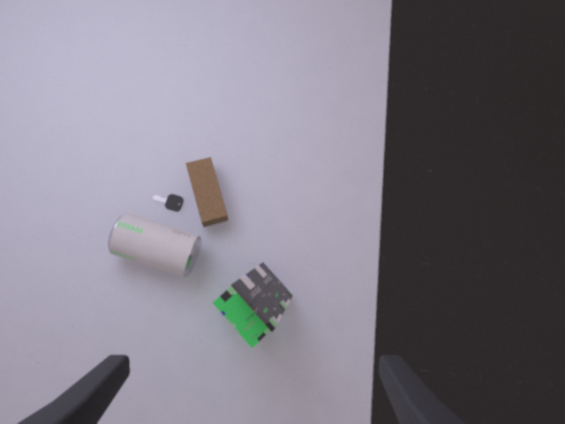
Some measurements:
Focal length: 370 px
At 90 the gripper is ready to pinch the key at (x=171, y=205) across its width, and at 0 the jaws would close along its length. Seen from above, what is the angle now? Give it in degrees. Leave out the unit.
14
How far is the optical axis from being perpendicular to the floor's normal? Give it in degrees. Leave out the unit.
74
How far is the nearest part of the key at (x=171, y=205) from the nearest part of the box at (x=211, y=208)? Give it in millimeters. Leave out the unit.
19
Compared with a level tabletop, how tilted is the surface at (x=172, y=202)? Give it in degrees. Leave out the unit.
0
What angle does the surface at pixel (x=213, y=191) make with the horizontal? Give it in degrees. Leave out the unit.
0
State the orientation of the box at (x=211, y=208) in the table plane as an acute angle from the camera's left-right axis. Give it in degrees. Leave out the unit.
73
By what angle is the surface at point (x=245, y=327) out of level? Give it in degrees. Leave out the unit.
0
